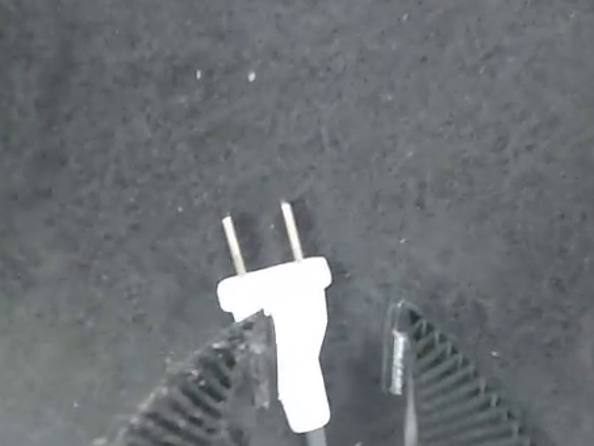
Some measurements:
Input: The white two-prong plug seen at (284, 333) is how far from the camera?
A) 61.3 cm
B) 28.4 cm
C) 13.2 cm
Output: C
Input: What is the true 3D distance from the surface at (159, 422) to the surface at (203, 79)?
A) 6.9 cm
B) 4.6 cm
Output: A
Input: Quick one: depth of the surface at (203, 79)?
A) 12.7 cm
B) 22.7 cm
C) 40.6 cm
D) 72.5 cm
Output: A
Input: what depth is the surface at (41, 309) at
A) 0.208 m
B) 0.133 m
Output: B
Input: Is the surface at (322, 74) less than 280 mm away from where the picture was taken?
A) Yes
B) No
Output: A
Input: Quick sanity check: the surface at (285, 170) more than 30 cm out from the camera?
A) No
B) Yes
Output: A
